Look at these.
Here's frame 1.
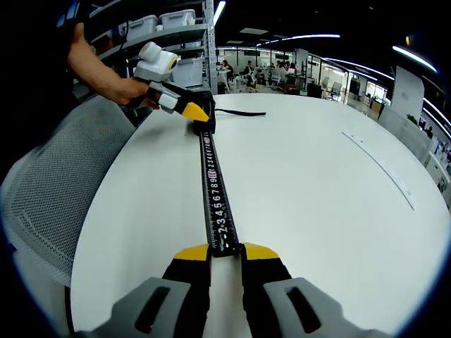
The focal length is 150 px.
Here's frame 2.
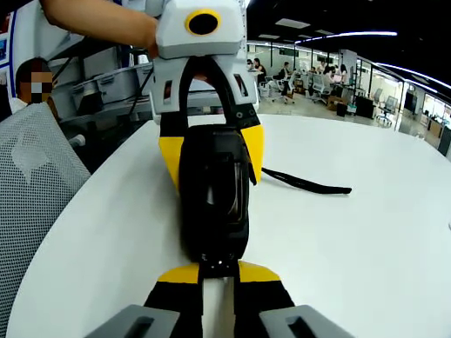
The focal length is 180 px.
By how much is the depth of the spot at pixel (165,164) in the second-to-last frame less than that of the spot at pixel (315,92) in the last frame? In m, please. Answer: 4.14 meters
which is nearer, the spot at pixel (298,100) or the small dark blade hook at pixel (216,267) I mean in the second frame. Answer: the small dark blade hook at pixel (216,267)
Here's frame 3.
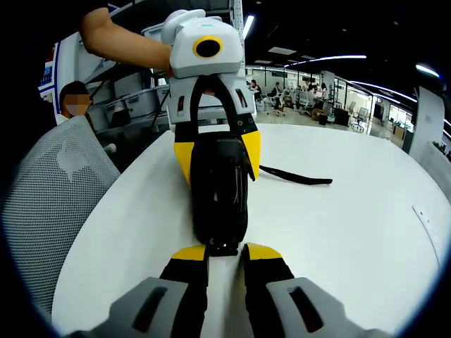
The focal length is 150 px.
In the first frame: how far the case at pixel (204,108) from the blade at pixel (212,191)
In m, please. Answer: 0.18 meters
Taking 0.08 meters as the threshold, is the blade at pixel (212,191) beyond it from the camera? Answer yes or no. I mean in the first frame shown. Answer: yes
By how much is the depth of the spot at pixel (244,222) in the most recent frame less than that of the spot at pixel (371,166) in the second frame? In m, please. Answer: 0.14 meters
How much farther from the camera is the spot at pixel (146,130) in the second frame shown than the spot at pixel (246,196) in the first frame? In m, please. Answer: 0.23 meters
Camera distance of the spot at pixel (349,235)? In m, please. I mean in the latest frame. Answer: 0.12 meters
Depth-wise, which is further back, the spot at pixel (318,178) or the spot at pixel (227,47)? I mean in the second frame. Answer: the spot at pixel (318,178)
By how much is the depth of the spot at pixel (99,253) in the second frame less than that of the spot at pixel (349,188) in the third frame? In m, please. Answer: 0.05 meters
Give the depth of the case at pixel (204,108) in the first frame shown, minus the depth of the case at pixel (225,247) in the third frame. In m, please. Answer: 0.16 meters
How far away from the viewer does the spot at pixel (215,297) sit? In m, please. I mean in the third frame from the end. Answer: 0.09 meters
